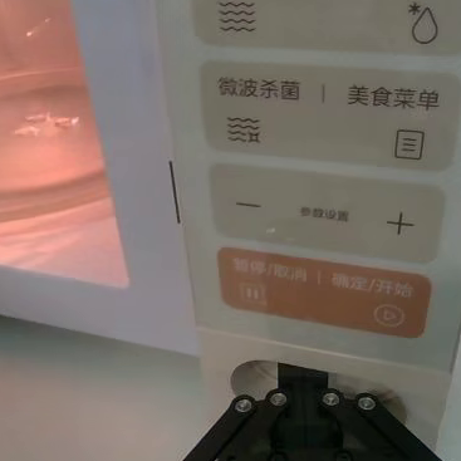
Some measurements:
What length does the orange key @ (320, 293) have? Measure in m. The longest measurement of the orange key @ (320, 293) is around 0.059 m.
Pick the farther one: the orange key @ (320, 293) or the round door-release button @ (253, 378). Between the orange key @ (320, 293) and the round door-release button @ (253, 378), the one lying at greater depth is the round door-release button.
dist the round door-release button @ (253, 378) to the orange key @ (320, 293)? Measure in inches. The 3D distance between the round door-release button @ (253, 378) and the orange key @ (320, 293) comes to 2.2 in.
